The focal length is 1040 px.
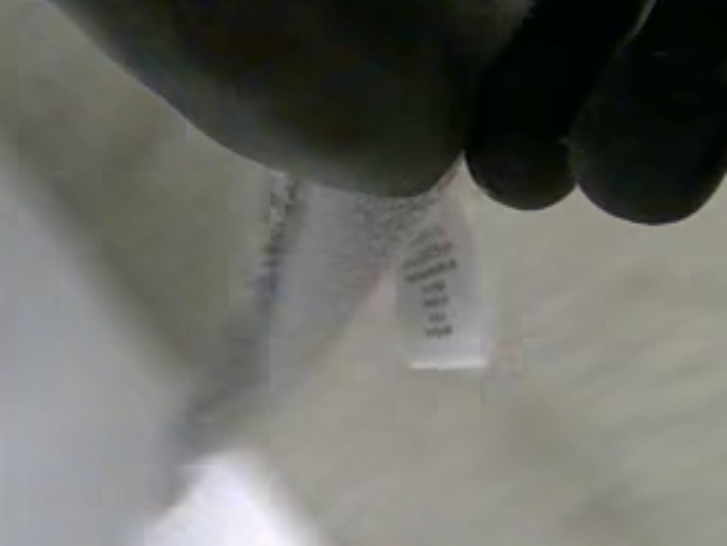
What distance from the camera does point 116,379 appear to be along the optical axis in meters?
0.624

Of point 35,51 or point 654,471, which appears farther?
point 35,51

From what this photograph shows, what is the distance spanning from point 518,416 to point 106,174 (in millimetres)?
301

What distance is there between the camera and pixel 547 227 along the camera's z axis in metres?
0.578

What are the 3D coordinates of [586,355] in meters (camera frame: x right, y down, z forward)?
(0.127, 0.047, 0.576)

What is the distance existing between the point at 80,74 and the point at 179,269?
138 millimetres

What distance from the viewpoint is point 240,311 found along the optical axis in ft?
2.139

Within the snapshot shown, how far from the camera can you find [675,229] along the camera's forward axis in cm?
55.1

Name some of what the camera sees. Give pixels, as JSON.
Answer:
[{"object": "small white label", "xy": [439, 300]}]

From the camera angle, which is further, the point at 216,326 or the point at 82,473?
the point at 216,326

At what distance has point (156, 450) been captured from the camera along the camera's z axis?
1.976 ft

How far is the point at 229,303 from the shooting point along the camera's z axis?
0.657m

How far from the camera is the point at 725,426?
0.550m

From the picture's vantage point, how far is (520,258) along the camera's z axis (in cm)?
58.5

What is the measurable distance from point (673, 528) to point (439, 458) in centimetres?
14.2

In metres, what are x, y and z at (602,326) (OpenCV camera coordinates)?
(0.135, 0.030, 0.571)

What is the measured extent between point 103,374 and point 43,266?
0.269 ft
